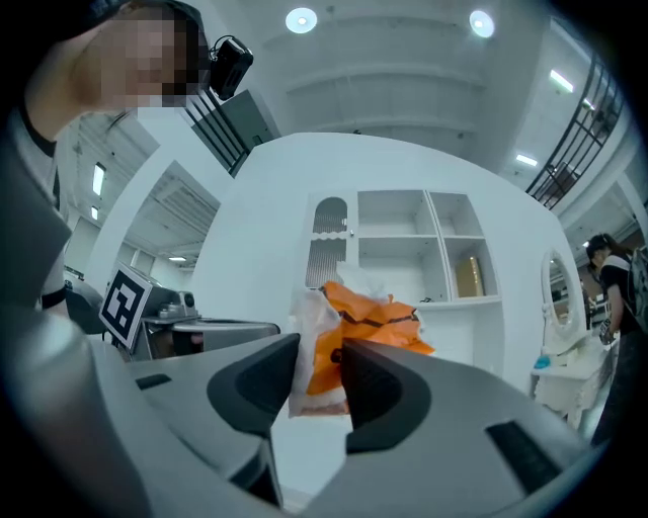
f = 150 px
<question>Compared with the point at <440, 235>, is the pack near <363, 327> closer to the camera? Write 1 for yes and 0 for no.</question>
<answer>1</answer>
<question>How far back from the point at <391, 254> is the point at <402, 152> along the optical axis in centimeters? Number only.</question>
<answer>37.1</answer>
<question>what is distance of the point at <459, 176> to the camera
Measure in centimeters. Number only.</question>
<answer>92.6</answer>
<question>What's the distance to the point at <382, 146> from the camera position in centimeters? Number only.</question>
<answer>130.0</answer>
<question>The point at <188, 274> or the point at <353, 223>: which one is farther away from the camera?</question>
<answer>point at <188, 274></answer>
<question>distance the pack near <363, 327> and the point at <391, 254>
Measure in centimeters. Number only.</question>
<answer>79.1</answer>
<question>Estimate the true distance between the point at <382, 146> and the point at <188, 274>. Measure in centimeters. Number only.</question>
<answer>489.0</answer>
